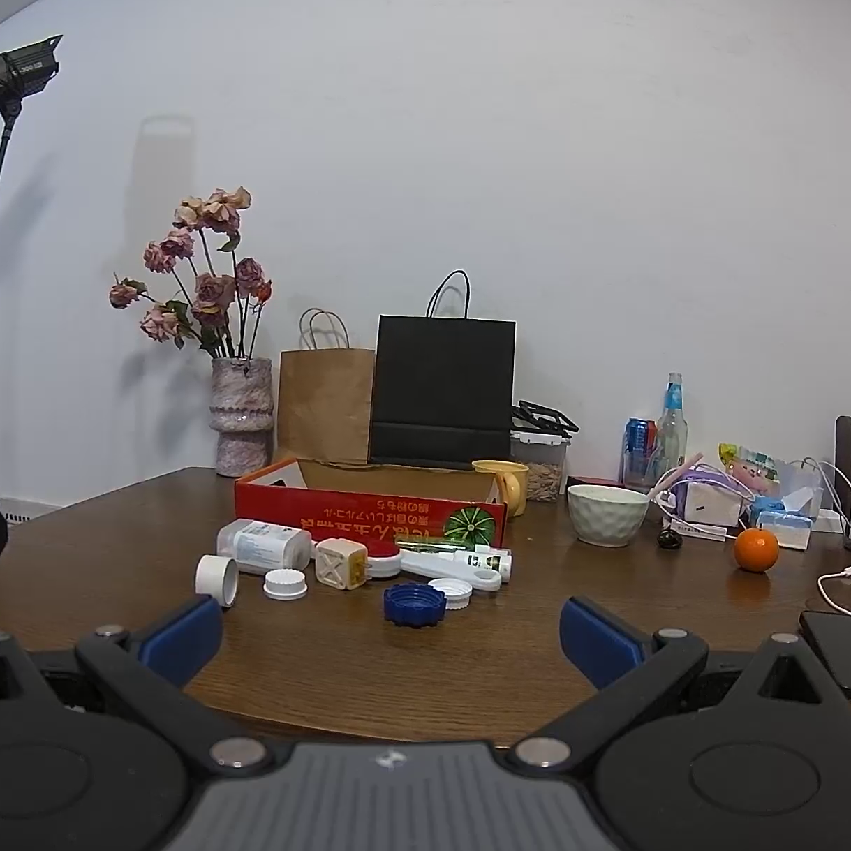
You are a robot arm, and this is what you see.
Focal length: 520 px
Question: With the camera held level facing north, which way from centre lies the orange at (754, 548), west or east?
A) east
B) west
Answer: A

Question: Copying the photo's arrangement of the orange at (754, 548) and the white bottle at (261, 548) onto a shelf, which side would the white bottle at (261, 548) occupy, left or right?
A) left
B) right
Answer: A

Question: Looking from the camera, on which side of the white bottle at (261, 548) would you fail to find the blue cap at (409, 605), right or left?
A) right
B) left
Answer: B

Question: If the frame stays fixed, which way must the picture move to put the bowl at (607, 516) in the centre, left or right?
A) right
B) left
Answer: B

